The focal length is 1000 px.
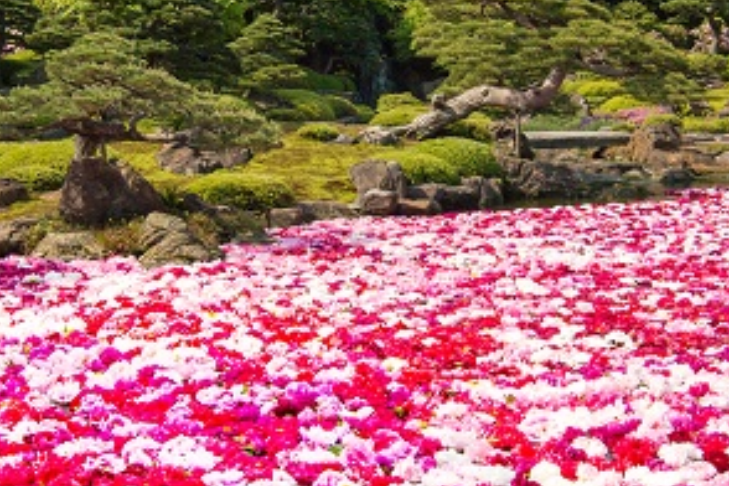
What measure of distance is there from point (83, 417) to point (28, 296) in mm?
5232

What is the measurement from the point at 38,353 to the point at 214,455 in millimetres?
3366

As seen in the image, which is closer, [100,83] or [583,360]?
[583,360]

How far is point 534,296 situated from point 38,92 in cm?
883

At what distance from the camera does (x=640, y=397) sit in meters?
8.29

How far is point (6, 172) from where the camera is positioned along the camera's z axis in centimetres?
2227

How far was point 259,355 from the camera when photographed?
31.4 feet

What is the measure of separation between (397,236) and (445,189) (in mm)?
5524

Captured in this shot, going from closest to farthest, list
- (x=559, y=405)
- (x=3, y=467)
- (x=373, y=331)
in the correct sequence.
(x=3, y=467) → (x=559, y=405) → (x=373, y=331)

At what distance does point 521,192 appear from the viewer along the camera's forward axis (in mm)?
25377

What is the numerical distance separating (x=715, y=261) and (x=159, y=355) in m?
9.03

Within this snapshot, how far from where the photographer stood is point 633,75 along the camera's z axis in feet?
88.1

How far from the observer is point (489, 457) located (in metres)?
7.09

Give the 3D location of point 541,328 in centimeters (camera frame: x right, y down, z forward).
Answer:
(188, 90, 1067)

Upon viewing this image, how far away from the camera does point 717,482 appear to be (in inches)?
257

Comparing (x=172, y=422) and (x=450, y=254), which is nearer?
(x=172, y=422)

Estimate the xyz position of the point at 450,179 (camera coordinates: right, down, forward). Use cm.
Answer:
(207, -153, 2419)

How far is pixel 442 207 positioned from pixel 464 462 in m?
15.9

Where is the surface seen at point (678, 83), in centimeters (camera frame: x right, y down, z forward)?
(826, -421, 2625)

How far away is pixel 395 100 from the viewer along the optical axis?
129ft

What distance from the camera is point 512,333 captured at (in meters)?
10.5

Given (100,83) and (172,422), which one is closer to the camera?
(172,422)

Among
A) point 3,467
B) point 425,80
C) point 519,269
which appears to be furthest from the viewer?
point 425,80
